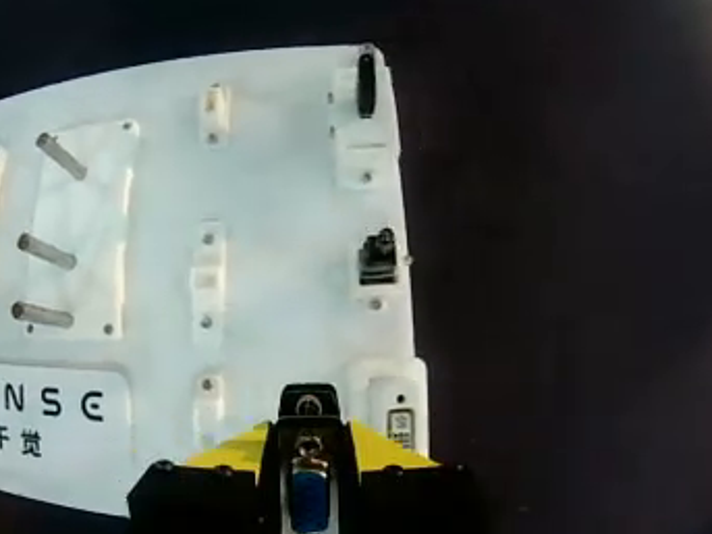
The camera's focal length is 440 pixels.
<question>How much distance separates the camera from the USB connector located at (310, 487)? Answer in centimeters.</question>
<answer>Around 8.3 cm.</answer>
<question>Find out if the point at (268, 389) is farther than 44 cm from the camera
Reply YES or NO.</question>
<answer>NO.</answer>
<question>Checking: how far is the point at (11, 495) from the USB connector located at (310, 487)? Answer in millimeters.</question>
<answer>Around 221 mm.</answer>
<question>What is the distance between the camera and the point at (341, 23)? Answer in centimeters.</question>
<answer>Around 24.4 cm.</answer>
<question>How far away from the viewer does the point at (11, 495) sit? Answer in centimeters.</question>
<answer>Around 16.7 cm.</answer>
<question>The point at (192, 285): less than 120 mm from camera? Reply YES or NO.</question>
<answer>NO.</answer>
